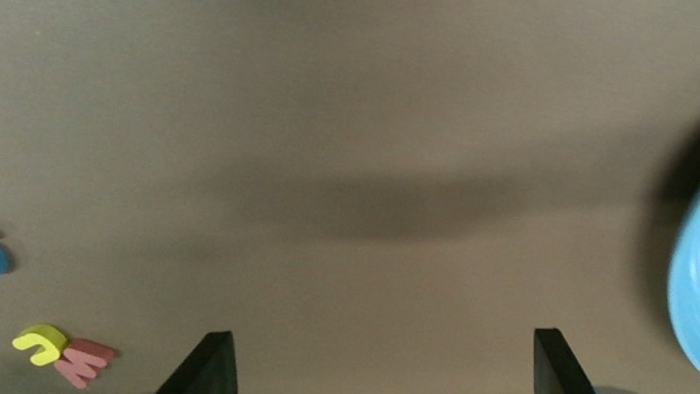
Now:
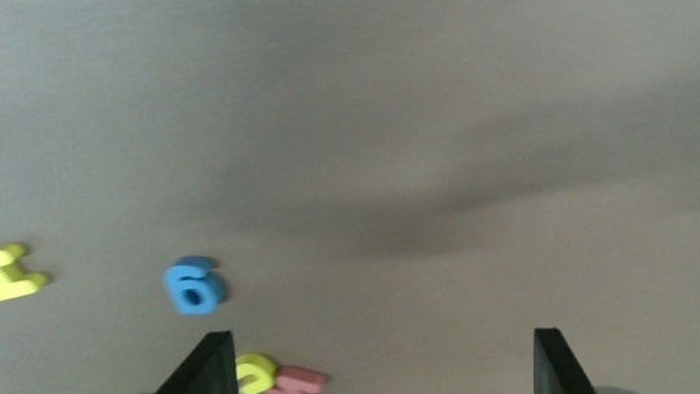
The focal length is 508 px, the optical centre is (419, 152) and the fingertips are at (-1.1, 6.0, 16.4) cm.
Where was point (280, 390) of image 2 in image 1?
[68, 362]
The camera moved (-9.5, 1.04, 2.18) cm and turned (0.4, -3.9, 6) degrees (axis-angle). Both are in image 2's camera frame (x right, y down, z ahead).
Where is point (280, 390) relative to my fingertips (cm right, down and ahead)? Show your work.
In image 1: (68, 362)
Lens distortion: small
With the camera's turn undone = (68, 362) rotated by (-0.4, 3.9, -6) degrees = (139, 390)
Parallax in x = 139 - 280 = -141 px
Pixels from centre = 139 - 419 = -280 px
Depth = (focal length · move right - pixels from centre · move ahead) / parallax = (508 · (-9.5) - (-280) · 2.18) / (-141) = (-4826 - (-610.4)) / (-141) = -4215.6 / (-141) = 29.9 cm
Right of the camera = (x - centre x) · depth / focal length = (280 - 419) · 29.9 / 508 = -8.2 cm
Down from the camera = (y - centre y) · depth / focal length = (390 - 152) · 29.9 / 508 = 14.0 cm
Offset = (right, down, depth) - fingertips = (-8.2, 14.0, 29.9) - (-1.1, 6.0, 16.4) = (-7.1, 8.0, 13.5) cm
Between the fingers? no
